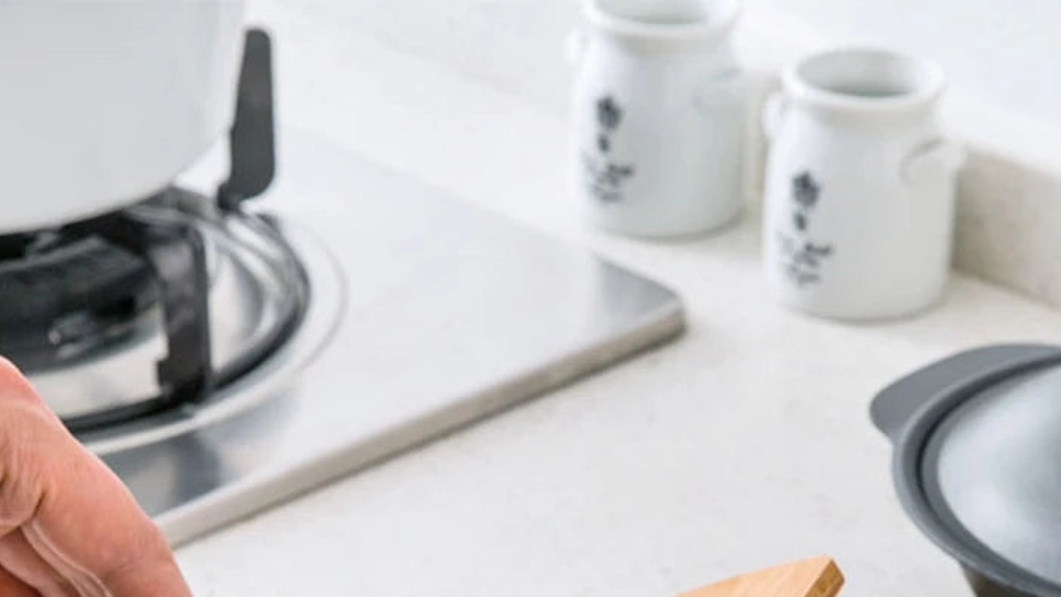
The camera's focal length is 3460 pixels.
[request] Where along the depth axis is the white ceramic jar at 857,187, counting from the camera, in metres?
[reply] 1.284 m.
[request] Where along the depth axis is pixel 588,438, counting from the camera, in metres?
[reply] 1.254 m.
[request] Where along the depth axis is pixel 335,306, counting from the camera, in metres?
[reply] 1.324 m.
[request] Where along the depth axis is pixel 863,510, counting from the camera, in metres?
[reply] 1.203 m.
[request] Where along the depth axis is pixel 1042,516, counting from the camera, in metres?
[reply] 0.988 m.
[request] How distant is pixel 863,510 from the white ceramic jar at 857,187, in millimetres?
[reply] 149 mm or so.
